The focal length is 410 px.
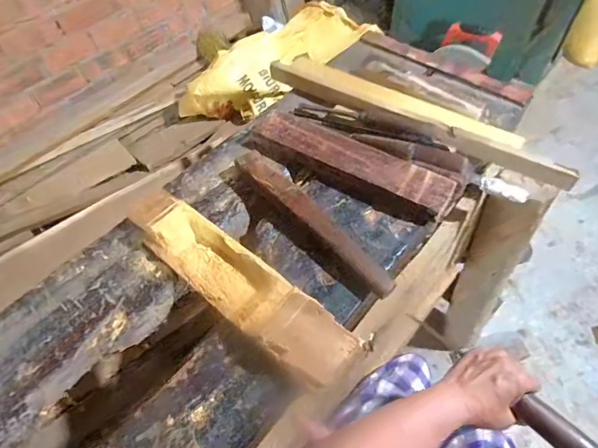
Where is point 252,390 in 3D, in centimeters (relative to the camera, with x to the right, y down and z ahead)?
(-5.8, 20.7, 50.7)

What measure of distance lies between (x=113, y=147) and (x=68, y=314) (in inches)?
36.78

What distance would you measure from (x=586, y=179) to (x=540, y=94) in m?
0.524

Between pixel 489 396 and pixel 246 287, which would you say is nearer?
pixel 489 396

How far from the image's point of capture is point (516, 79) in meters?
1.806

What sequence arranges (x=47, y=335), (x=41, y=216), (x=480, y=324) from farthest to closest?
(x=41, y=216), (x=480, y=324), (x=47, y=335)

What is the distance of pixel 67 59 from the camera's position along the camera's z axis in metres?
1.382

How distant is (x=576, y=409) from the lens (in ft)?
3.553

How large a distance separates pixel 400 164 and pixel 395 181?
37 millimetres

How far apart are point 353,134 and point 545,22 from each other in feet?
4.859

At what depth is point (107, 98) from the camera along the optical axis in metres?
1.542

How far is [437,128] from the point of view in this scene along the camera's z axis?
714 millimetres

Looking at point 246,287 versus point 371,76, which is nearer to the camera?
point 246,287

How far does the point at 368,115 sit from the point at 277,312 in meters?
0.414

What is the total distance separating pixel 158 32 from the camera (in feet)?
5.159

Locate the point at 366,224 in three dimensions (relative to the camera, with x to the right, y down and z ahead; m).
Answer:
(0.107, 0.000, 0.646)

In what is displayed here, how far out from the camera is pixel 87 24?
138.5 centimetres

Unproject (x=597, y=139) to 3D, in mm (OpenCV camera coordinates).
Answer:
(1309, -371, 1788)

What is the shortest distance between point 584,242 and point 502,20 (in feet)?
3.097

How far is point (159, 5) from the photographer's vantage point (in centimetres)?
152.7

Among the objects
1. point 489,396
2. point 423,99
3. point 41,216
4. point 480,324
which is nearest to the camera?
point 489,396

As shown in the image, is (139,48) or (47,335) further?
(139,48)

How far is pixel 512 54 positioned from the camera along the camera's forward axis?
1.731 m
